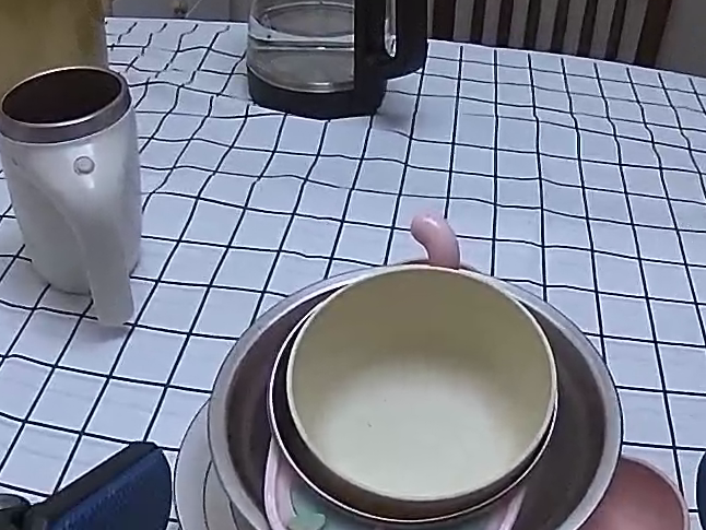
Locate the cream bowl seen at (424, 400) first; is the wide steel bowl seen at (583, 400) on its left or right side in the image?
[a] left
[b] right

b

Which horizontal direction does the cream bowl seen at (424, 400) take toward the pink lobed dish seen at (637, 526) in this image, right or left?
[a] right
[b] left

a

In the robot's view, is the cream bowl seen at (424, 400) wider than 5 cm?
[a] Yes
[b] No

a

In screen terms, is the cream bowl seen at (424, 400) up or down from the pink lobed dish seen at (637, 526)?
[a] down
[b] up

b

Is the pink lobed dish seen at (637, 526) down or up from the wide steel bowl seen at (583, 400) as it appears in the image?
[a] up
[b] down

b

